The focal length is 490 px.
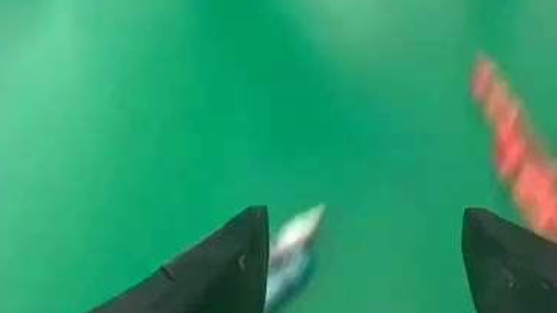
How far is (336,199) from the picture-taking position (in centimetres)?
21.2

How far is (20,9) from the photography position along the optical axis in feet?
1.06

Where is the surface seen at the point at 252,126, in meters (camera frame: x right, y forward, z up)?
(-0.012, 0.243, 0.015)

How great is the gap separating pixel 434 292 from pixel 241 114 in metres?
0.13

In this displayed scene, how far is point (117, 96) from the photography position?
0.27 meters

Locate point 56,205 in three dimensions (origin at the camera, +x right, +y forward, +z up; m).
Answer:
(-0.100, 0.229, -0.022)

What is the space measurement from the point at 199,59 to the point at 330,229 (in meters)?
0.13

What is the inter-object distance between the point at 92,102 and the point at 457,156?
0.19 metres

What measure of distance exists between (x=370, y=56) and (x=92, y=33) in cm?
16.8

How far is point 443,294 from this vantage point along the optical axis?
0.596 ft

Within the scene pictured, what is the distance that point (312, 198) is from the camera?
214 mm

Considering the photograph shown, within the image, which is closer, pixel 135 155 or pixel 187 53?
pixel 135 155

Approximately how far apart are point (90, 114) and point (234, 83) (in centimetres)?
7.6

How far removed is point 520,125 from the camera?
0.22 meters

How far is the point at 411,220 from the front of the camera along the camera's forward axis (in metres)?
0.20

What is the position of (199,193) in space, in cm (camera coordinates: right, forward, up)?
(-3.5, 22.3, -1.7)

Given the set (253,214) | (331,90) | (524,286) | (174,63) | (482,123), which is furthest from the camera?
(174,63)

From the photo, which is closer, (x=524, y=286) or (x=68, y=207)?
(x=524, y=286)

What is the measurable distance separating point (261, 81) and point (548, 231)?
0.16m

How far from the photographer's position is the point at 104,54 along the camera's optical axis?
0.29 meters

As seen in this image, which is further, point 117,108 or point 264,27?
point 264,27

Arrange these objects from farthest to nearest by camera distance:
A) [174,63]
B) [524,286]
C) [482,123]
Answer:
[174,63], [482,123], [524,286]

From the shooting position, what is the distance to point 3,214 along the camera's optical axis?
9.00 inches
